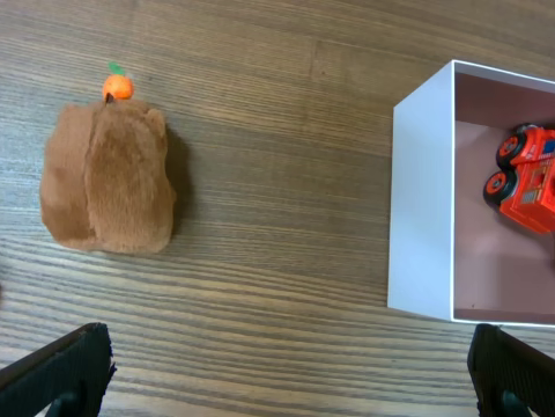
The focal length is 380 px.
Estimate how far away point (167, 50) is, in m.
0.326
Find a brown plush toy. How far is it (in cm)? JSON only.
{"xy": [108, 195], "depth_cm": 21.9}
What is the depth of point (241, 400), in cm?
29.8
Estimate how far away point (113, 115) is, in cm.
24.1
